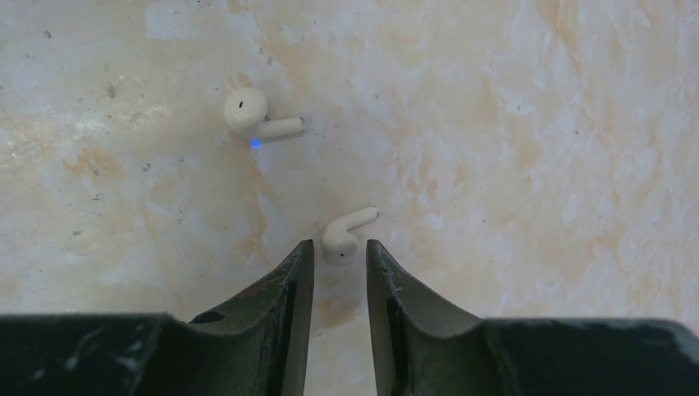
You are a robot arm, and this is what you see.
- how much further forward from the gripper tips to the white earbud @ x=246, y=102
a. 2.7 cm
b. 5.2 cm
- a.
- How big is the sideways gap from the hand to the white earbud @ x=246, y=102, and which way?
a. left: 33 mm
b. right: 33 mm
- a.
